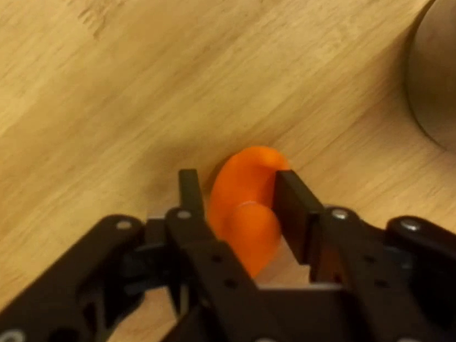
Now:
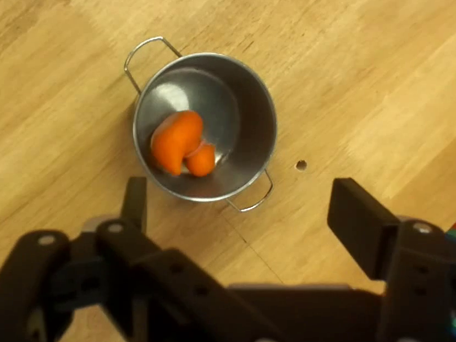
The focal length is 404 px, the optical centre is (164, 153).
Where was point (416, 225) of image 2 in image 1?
on the gripper
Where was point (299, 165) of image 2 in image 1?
out of view
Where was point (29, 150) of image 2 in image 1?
[236, 93]
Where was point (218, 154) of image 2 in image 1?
out of view
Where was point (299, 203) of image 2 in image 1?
out of view
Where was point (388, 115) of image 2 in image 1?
out of view
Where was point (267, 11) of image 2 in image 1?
out of view
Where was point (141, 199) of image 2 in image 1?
on the gripper
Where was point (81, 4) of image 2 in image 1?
out of view
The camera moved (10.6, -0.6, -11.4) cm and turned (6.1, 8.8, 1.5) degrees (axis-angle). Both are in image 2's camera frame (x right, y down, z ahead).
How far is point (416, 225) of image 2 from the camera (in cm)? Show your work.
Same point in image 1: it moves with the camera, so can't triangulate
Estimated depth ≈ 12.1 cm
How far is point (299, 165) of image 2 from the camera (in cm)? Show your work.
Same point in image 1: out of view, so can't triangulate
Estimated depth ≈ 34.6 cm
